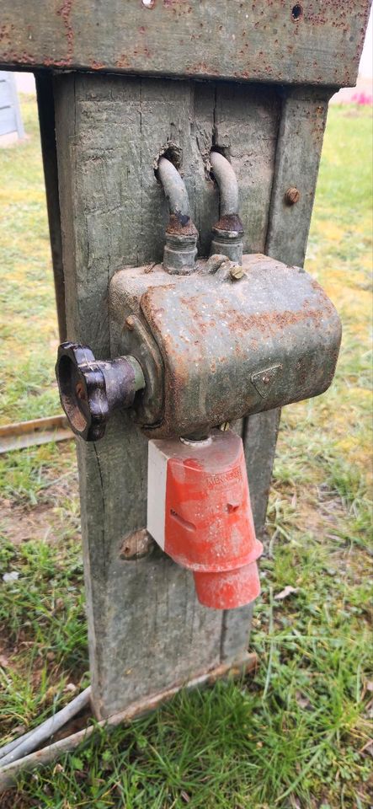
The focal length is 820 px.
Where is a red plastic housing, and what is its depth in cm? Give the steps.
Pixel: (209, 517)
Edges: (190, 442), (231, 608)
Size in the image = sqrt((231 - 190)**2 + (608 - 442)**2) = 171 px
True size ~ 14.4 cm
Depth = focal length * true size / size in the image = 820 * 14.4 / 171 = 69.1 cm
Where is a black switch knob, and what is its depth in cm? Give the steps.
Pixel: (94, 388)
Edges: (90, 349), (94, 440)
Size in the image = sqrt((94 - 90)**2 + (440 - 349)**2) = 91 px
True size ~ 6.6 cm
Depth = focal length * true size / size in the image = 820 * 6.6 / 91 = 59.5 cm
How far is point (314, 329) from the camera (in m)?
0.63
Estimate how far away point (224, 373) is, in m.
0.59
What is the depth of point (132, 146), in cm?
61.7
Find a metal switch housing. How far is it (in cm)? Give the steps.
Pixel: (222, 340)
Edges: (111, 350), (340, 331)
Size in the image = sqrt((340 - 111)**2 + (350 - 331)**2) = 230 px
True size ~ 17.2 cm
Depth = focal length * true size / size in the image = 820 * 17.2 / 230 = 61.3 cm
